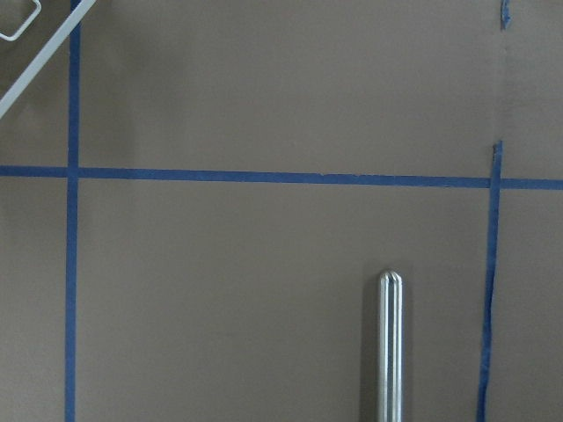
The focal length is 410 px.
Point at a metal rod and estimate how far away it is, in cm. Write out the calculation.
Pixel: (391, 281)
Edge pixels: (380, 346), (402, 346)
Size in the image = 402 − 380 = 22 px
True size ≈ 2.2 cm
Distance from the camera = focal length × true size / size in the image = 410 × 2.2 / 22 = 41.0 cm
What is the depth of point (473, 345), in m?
0.397
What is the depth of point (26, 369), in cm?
38.9
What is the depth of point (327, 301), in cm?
39.3
